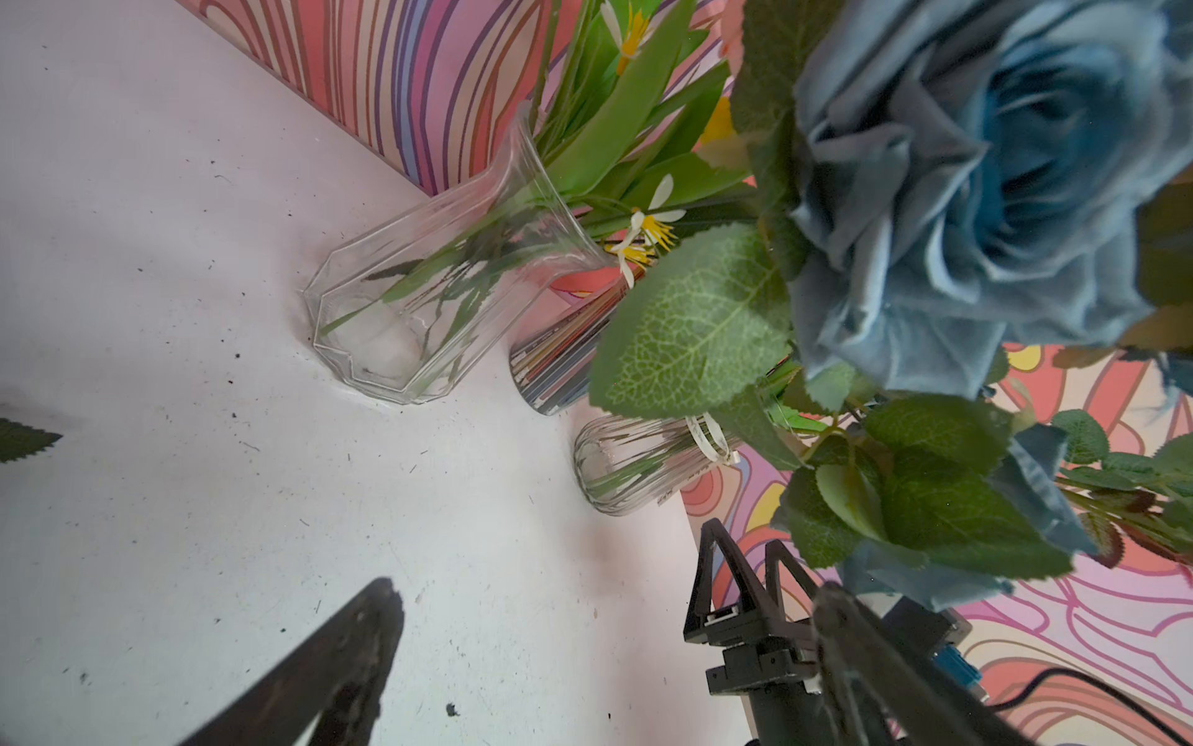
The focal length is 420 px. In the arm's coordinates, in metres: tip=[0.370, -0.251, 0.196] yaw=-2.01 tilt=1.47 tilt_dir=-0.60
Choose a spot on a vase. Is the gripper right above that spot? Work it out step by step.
Vase: pixel (424, 288)
Going straight down, the gripper lands at: (197, 735)
Gap right in the picture ≈ -0.042 m, after correcting for the viewing angle (in raw pixels, the point is right of the landing spot)
Gap up in the picture ≈ 0.174 m
Picture right, in the arm's axes = (cos(yaw), sin(yaw)) = (cos(-2.01), sin(-2.01)) = (-0.425, -0.905)
Picture up, in the arm's axes = (-sin(yaw), cos(yaw)) = (0.905, -0.425)
Move = gap right × picture right + gap up × picture up = -0.042 × (-0.425, -0.905) + 0.174 × (0.905, -0.425) = (0.175, -0.036) m
Goal = tip + move = (0.370, -0.251) + (0.175, -0.036) = (0.545, -0.287) m
Distance to move = √(0.175² + (-0.036)²) = 0.179 m
Lined up (within 0.02 m)? 0.179 ≥ 0.02, so no
